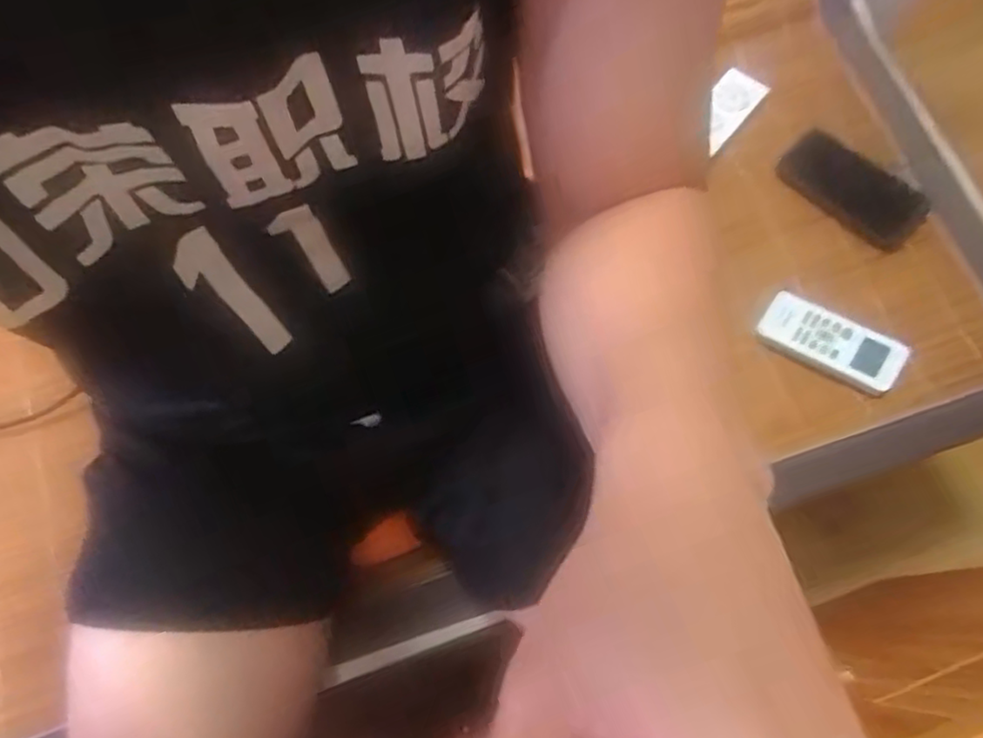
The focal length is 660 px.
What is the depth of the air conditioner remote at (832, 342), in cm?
63.6
